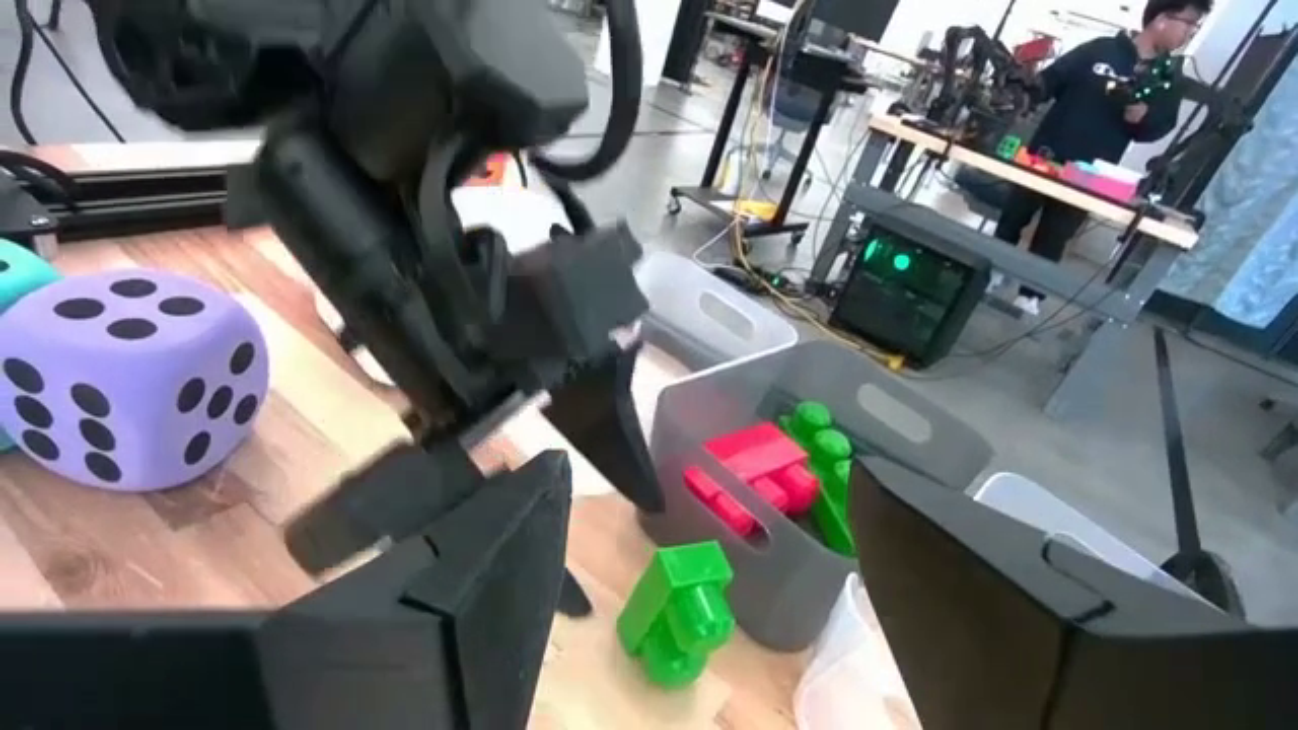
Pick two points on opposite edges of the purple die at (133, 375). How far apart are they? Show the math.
Real size ≈ 10.3 cm
Edges: (133, 270), (133, 489)
Size in pixels = 489 − 270 = 219 px
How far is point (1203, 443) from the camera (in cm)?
299.5
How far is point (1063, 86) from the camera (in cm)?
284.2
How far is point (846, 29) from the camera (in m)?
2.93
